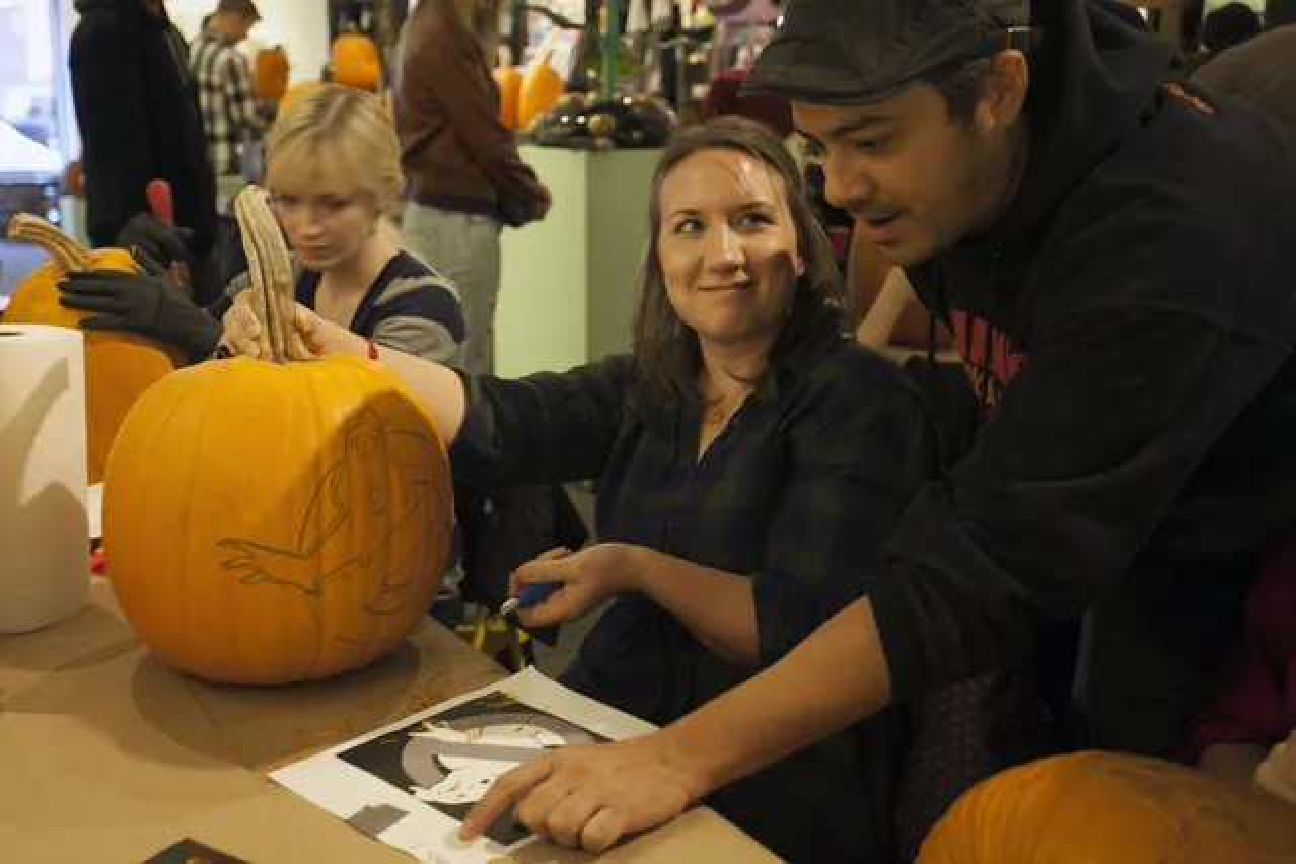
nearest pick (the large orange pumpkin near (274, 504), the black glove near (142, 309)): The large orange pumpkin.
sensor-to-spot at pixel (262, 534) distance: 1.76 metres.
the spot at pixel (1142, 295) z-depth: 1.58 metres.
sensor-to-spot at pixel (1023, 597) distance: 1.63 metres.
